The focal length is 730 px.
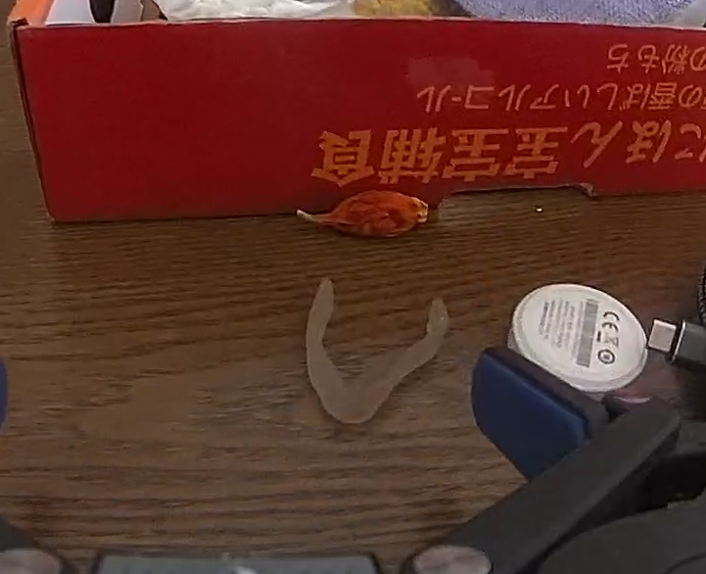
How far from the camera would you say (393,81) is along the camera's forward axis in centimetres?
20.6

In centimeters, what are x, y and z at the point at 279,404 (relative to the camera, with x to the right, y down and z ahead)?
(-1.8, 3.0, 18.3)

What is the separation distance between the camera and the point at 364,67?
20.1 centimetres

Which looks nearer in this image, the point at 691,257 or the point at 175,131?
the point at 175,131

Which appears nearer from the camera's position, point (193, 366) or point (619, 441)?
point (619, 441)

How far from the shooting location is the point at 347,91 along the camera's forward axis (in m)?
0.206

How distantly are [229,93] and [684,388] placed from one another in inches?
6.13

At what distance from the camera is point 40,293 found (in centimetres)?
20.2

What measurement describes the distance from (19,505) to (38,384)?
3.7 centimetres

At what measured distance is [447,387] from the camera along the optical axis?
19.2cm

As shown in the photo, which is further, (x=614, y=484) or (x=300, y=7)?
(x=300, y=7)

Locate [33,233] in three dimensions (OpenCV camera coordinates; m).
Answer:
(-0.103, -0.016, 0.221)

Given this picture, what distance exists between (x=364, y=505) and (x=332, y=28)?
12.3cm

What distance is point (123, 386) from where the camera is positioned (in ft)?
0.598

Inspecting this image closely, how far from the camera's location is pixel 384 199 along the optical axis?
0.754 ft

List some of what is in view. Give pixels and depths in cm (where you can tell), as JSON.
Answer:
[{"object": "round white charger puck", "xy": [580, 340], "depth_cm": 19.5}, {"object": "red box", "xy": [439, 106], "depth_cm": 21.5}, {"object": "clear plastic clip", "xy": [353, 399]}, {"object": "small orange scrap", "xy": [372, 212], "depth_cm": 22.8}]

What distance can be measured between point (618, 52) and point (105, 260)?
174 millimetres

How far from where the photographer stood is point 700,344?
0.613 ft
